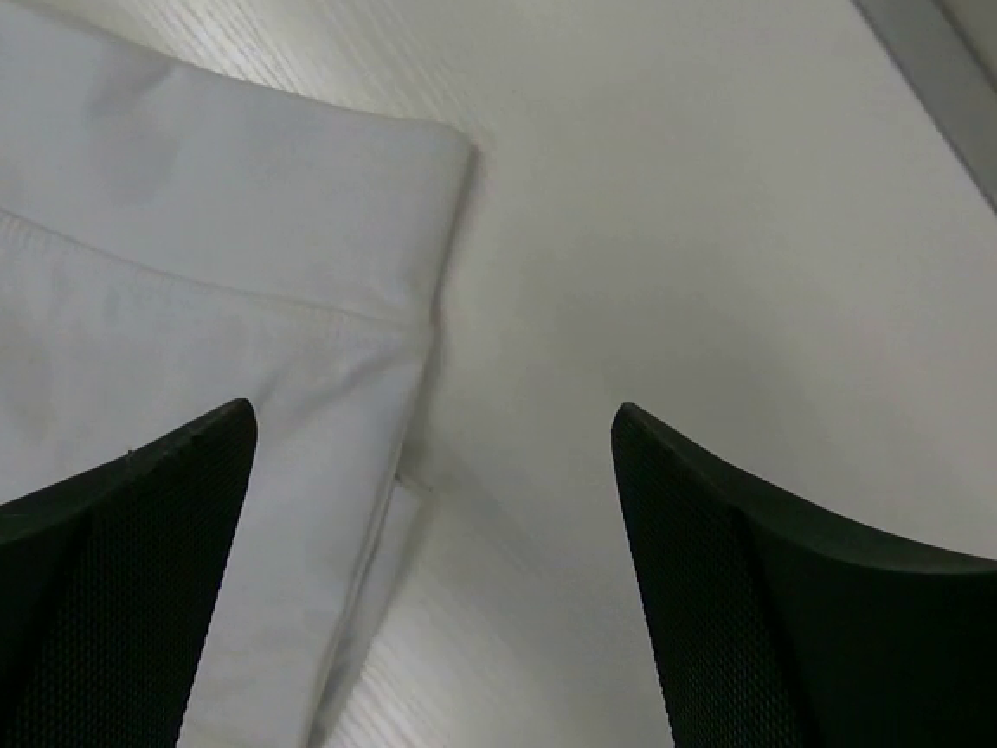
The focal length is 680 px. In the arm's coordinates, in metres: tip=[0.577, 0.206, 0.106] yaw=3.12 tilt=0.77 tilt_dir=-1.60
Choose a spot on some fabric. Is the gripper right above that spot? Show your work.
Fabric: at (128, 227)
Spot straight below the gripper: (442, 359)
Gap right in the picture ≈ -0.106 m
Gap up in the picture ≈ 0.045 m
Picture right, in the arm's axes = (cos(yaw), sin(yaw)) = (cos(3.12), sin(3.12)) = (-1.000, 0.022)
Picture up, in the arm's axes = (-sin(yaw), cos(yaw)) = (-0.022, -1.000)
Move = gap right × picture right + gap up × picture up = -0.106 × (-1.000, 0.022) + 0.045 × (-0.022, -1.000) = (0.105, -0.047) m
Target = tip + move = (0.577, 0.206) + (0.105, -0.047) = (0.682, 0.159) m
Distance to move = √(0.105² + (-0.047)²) = 0.115 m
Lined up (within 0.02 m)? 0.115 ≥ 0.02, so no
